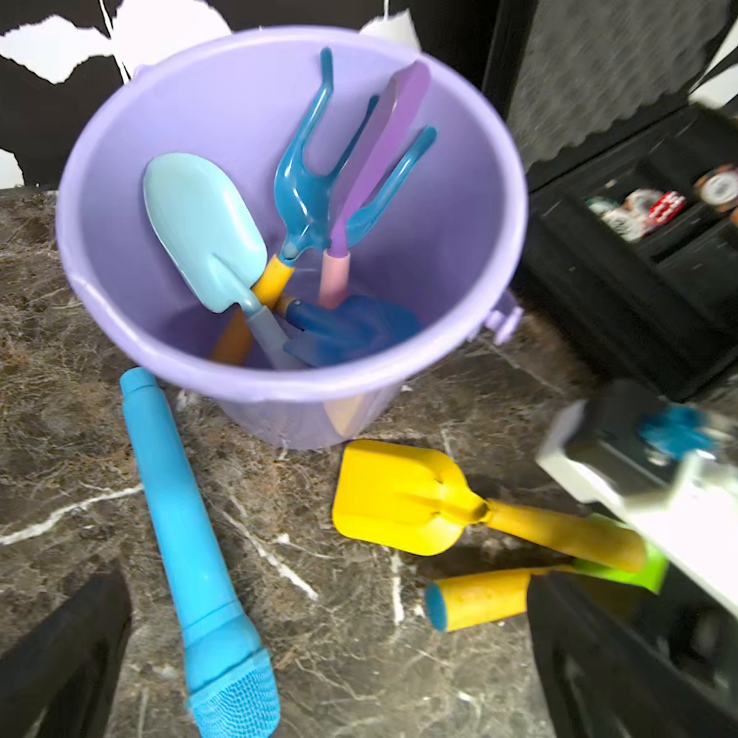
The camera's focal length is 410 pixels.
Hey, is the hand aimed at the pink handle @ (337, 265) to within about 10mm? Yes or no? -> No.
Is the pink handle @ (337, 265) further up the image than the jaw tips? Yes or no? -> Yes.
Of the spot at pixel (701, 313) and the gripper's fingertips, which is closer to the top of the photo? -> The spot at pixel (701, 313).
